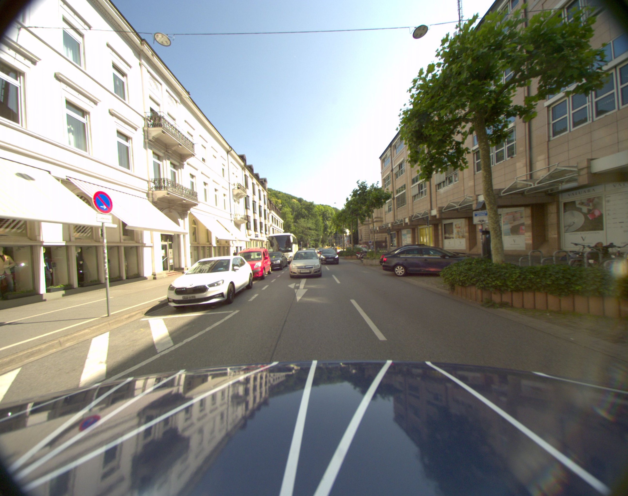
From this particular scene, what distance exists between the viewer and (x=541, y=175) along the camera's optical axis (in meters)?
12.2

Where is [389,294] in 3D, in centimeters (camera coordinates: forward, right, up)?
(771, 260, -154)

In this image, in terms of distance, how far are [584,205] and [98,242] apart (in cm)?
2377

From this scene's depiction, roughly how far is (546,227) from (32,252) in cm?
2487

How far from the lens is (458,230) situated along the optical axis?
2046 centimetres

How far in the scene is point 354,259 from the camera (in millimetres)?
27606

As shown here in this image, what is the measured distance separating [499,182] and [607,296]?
14.1m

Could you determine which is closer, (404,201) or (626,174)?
(626,174)

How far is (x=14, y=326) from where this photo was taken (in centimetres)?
582

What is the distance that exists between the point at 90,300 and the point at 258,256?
7536 millimetres

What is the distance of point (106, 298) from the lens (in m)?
9.06

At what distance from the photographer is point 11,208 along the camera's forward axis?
6018 mm

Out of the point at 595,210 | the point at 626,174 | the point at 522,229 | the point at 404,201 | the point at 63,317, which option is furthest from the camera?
the point at 404,201

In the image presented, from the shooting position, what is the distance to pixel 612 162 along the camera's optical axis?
738 cm

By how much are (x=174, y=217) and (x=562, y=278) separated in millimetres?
19973

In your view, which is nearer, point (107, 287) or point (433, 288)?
point (433, 288)

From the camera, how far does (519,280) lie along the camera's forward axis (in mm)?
5078

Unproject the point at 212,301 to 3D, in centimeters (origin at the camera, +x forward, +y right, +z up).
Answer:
(611, -286, -142)

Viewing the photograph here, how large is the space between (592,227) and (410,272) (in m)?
8.97

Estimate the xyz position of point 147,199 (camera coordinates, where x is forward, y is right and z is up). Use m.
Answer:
(13.76, -10.44, 3.16)

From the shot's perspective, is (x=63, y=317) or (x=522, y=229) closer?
(x=63, y=317)

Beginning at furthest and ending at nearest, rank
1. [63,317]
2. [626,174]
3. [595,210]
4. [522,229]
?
[522,229] → [595,210] → [626,174] → [63,317]

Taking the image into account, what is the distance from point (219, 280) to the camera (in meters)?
6.66
